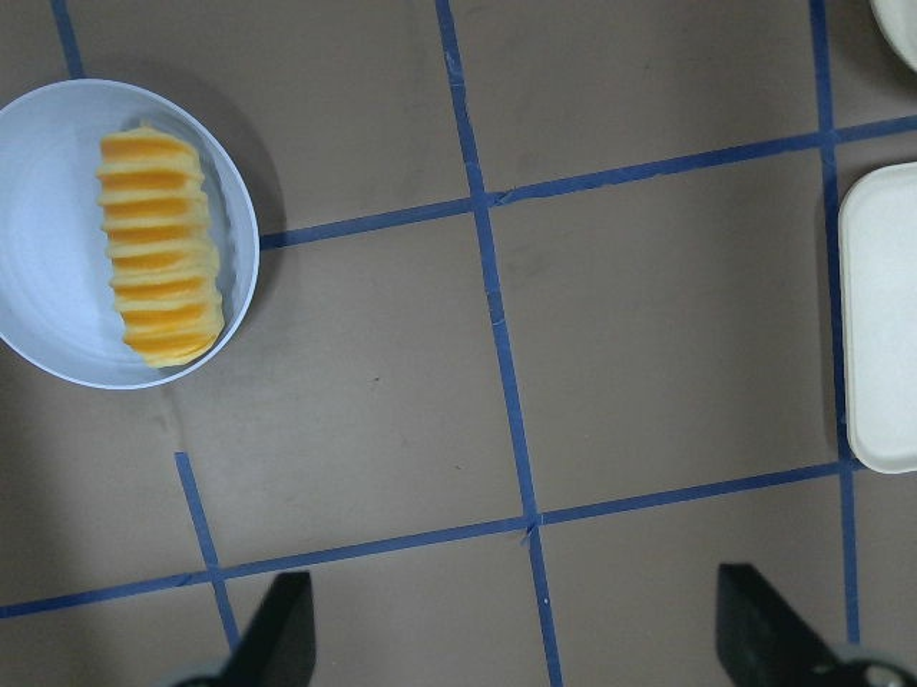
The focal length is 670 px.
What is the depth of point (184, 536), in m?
0.503
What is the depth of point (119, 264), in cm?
41.8
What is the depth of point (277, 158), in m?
0.446
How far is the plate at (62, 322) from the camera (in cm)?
43.6
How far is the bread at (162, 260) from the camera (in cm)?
42.0
